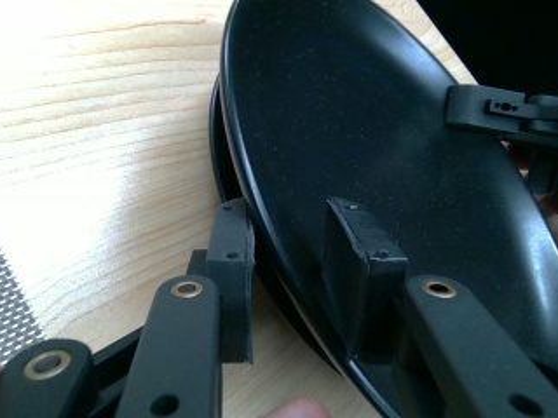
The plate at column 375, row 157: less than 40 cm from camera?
yes
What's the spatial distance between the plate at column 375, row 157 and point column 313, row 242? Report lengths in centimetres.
My estimate is 8.9 cm.
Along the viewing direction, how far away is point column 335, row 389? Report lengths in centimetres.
Roughly 15.8 cm from the viewpoint.
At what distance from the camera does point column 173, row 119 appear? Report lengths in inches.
6.7 in.
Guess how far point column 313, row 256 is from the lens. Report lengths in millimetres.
About 118 mm.
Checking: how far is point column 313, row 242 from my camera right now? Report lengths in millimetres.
It's 125 mm away.
